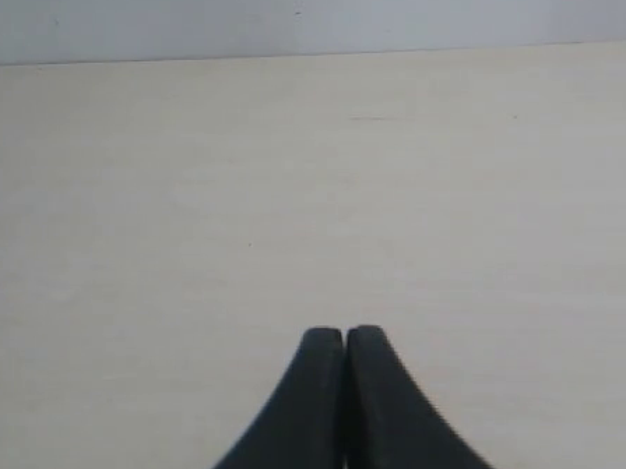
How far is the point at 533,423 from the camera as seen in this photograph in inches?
12.80

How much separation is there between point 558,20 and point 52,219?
1.549 ft

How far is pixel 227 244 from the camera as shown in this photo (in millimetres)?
451

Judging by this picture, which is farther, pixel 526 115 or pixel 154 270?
pixel 526 115

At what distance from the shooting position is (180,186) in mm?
511

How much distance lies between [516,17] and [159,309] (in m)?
0.432

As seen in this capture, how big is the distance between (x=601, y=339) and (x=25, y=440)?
0.956 feet

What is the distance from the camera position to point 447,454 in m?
0.079

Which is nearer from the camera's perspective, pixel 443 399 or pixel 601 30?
pixel 443 399

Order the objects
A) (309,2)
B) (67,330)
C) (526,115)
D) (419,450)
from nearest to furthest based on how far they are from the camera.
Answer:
1. (419,450)
2. (67,330)
3. (526,115)
4. (309,2)

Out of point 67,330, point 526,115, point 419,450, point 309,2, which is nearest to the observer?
point 419,450

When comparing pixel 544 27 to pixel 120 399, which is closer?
pixel 120 399

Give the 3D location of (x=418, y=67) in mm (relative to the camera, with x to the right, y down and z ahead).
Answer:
(98, -156, 631)

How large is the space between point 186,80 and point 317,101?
0.141 m

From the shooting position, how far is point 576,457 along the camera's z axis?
1.019 ft

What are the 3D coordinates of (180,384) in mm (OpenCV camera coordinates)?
(-68, 77, 365)

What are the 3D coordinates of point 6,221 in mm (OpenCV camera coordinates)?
(-215, -10, 495)

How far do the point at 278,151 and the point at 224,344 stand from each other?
0.199 meters

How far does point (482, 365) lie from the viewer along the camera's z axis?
35.4cm

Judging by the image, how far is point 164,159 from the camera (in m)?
0.544

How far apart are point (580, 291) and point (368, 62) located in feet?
1.129

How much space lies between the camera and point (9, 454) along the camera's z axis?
0.343 m

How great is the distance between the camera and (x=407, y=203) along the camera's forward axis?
0.468 meters
